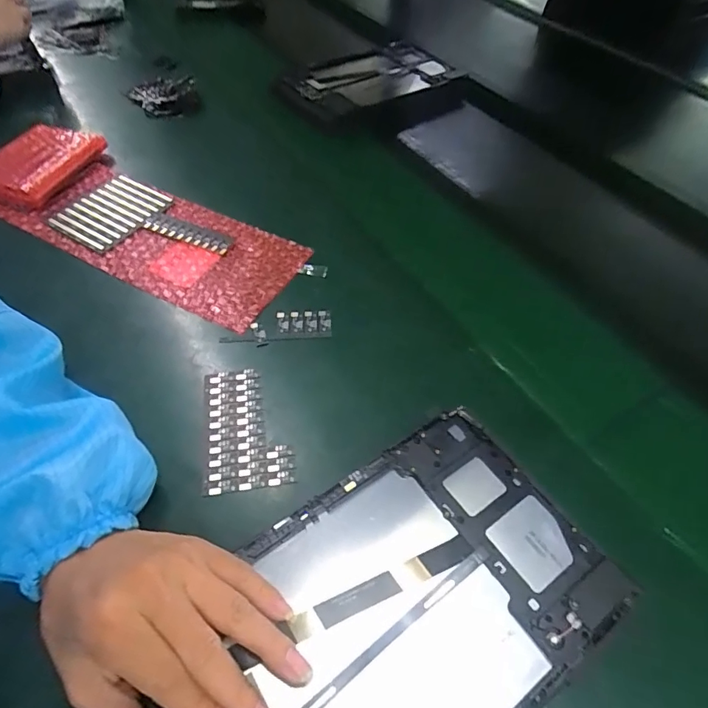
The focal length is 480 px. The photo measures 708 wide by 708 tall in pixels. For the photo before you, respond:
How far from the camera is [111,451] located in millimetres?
284

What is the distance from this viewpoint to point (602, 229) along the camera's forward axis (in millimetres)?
558

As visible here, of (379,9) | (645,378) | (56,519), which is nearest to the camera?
(56,519)

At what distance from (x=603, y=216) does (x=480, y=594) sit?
0.449 meters

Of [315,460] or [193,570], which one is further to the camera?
[315,460]

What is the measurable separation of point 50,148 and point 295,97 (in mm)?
296

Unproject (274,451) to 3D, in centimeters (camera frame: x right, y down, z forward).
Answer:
(-5.5, 6.8, 33.4)

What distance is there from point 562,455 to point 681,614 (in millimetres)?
108

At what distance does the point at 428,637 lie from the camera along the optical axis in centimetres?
31.9

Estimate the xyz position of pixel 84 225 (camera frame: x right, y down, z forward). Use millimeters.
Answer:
(-269, -128, 481)

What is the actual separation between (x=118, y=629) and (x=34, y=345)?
0.682 ft

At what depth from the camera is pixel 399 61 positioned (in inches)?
27.38

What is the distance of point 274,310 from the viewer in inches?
16.09

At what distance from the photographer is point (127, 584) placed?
223 millimetres

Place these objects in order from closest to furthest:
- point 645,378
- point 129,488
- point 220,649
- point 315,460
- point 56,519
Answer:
point 220,649 < point 56,519 < point 129,488 < point 645,378 < point 315,460

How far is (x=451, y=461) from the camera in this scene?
30.6cm

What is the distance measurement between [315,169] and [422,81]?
0.630 ft

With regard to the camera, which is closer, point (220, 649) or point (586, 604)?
point (220, 649)

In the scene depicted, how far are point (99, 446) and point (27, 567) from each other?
2.69 inches

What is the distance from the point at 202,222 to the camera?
477 mm

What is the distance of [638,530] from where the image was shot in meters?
0.308

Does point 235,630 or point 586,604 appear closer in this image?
point 235,630

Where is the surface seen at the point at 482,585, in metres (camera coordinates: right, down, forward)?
(0.084, 0.151, 0.314)
